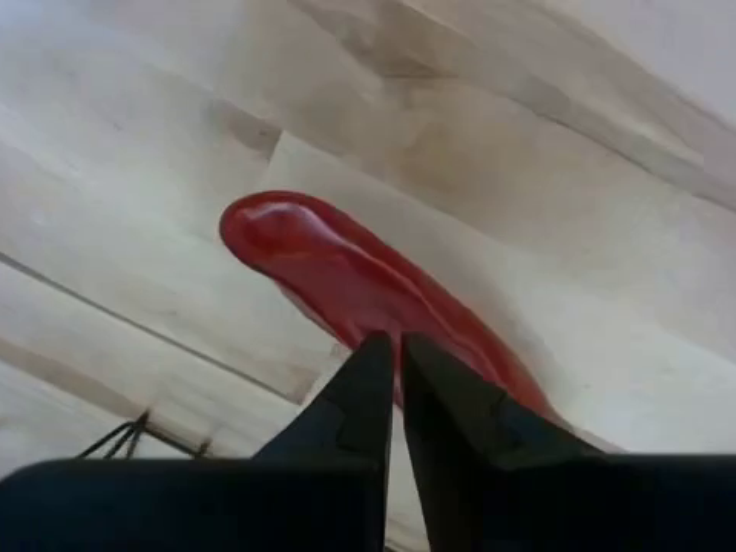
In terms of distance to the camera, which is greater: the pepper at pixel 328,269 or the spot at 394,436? The spot at 394,436.
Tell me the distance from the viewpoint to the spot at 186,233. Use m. Approximately 0.159m.
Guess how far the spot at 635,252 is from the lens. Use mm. Approximately 146mm.
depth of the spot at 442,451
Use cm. Approximately 7.4cm.
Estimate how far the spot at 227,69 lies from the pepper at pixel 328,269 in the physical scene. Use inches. Approximately 2.5in.
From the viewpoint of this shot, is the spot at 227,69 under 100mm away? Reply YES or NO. NO.
